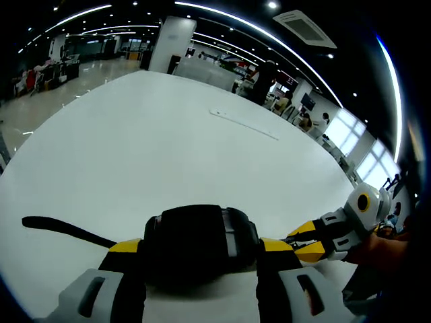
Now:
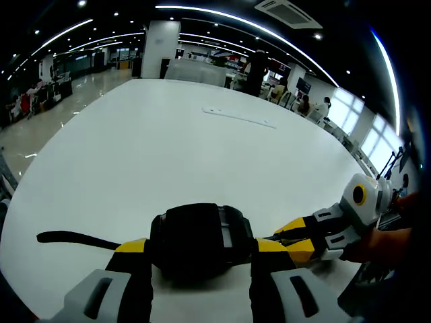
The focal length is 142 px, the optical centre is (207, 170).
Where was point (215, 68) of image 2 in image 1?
[225, 72]
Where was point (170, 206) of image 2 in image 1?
[166, 207]
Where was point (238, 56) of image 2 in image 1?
[247, 64]
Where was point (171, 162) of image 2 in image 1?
[172, 160]
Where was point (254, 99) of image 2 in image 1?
[259, 108]
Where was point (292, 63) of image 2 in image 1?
[300, 78]
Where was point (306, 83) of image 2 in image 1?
[310, 100]
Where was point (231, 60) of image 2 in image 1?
[240, 66]
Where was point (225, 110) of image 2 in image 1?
[230, 115]
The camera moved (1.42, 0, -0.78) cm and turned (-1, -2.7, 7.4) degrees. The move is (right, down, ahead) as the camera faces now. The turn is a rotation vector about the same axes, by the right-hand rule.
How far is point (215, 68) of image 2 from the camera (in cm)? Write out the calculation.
Match in image 1: (225, 72)
Lens distortion: too large to triangulate
Depth ≈ 90.5 cm
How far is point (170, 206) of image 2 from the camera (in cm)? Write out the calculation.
Match in image 1: (166, 207)
Lens distortion: small
Corrected for the turn = (166, 207) rotated by (1, 2.7, -7.4) degrees = (178, 208)
Parallax in x = 178 - 170 = 8 px, too small to triangulate
Depth ≈ 18.0 cm
